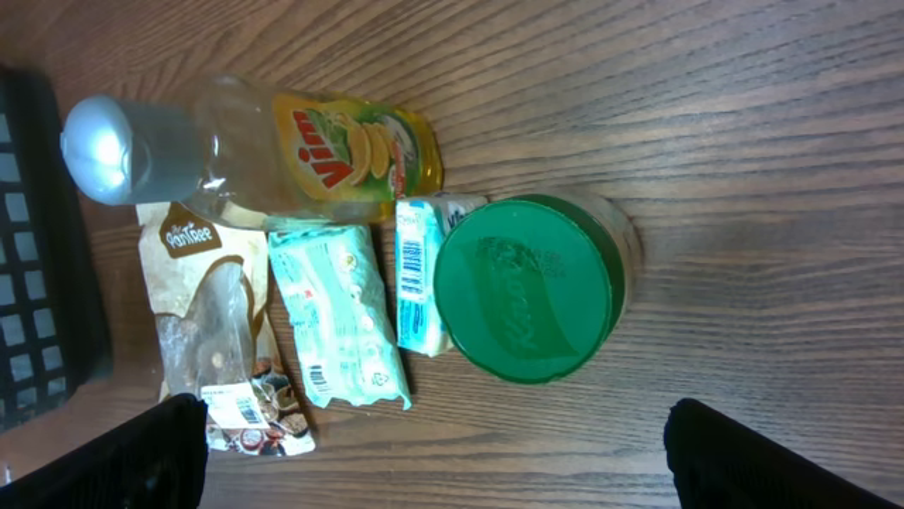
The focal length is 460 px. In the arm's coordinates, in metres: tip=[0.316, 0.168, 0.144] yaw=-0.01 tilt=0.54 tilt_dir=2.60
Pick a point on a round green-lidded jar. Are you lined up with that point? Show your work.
Round green-lidded jar: at (530, 289)
Going straight down, the gripper lands at: (542, 325)
Gap right in the image ≈ -0.004 m
Gap up in the image ≈ 0.012 m
Image right, in the arm's axes = (cos(yaw), sin(yaw)) = (cos(-0.01), sin(-0.01)) = (1.000, -0.010)
Image up, in the arm's axes = (-sin(yaw), cos(yaw)) = (0.010, 1.000)
Move = gap right × image right + gap up × image up = -0.004 × (1.000, -0.010) + 0.012 × (0.010, 1.000) = (-0.004, 0.012) m
Target = tip + move = (0.316, 0.168) + (-0.004, 0.012) = (0.312, 0.180) m
Distance to move = √((-0.004)² + 0.012²) = 0.013 m
Lined up (within 0.02 m)? 0.013 < 0.02, so yes
